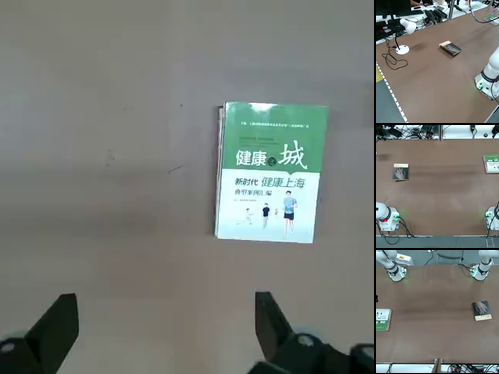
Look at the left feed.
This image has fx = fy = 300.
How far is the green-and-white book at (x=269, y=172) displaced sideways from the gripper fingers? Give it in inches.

right: 6.0 inches

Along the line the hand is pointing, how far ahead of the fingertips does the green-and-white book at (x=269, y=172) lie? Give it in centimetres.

37.6 centimetres

